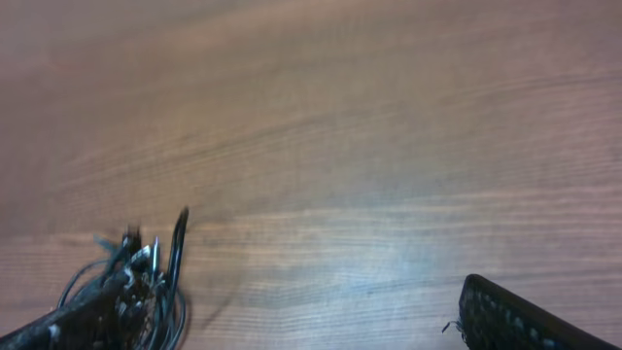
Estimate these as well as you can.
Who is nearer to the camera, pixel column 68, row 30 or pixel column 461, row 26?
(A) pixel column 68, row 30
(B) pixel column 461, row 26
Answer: B
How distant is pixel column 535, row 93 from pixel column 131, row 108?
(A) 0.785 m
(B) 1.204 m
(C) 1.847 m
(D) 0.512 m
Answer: D
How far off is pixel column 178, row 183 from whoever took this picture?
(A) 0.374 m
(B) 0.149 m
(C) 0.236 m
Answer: A
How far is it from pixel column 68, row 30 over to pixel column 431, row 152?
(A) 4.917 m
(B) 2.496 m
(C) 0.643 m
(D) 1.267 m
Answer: C
